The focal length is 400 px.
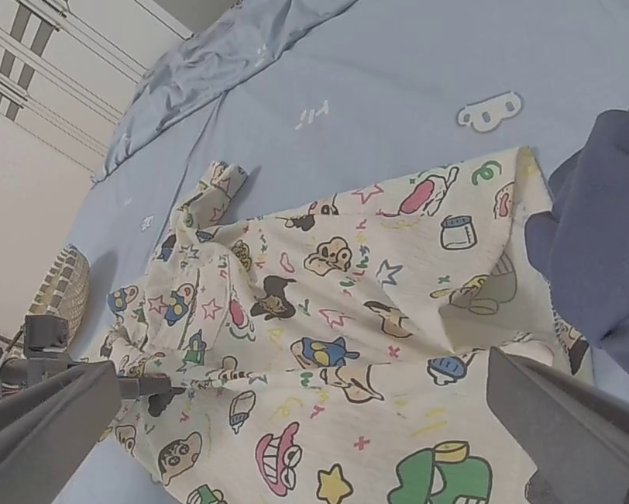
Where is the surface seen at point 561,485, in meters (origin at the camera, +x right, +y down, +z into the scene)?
(0.047, 0.047, 0.068)

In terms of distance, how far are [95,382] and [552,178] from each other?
0.819 feet

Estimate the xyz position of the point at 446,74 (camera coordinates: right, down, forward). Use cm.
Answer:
(12.1, -15.5, 32.9)

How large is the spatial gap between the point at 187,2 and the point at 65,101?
3.067 feet

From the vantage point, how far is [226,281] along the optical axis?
40.8 centimetres

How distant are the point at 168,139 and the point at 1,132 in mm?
2009

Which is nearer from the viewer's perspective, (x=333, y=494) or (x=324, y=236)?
(x=333, y=494)

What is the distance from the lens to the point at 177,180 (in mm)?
696

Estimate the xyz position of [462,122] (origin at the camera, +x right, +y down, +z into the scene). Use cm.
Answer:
(11.8, -9.8, 29.5)

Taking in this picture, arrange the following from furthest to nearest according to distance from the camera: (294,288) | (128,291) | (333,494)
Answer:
(128,291) > (294,288) > (333,494)

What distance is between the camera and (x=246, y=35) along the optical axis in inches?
26.42

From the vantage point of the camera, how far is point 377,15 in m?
0.459

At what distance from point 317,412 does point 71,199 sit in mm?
2647

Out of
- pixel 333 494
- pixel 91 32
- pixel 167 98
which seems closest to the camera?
pixel 333 494

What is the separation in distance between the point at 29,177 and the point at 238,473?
2655 millimetres

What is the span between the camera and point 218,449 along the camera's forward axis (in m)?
0.308

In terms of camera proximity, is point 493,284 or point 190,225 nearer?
point 493,284

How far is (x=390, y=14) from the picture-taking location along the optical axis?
0.438 meters

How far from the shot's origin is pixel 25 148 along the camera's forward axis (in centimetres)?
210.1

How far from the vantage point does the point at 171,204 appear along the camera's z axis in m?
0.650

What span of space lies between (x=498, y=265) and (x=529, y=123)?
0.105 metres

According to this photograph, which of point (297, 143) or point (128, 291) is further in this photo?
point (128, 291)

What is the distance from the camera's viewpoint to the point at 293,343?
0.988ft
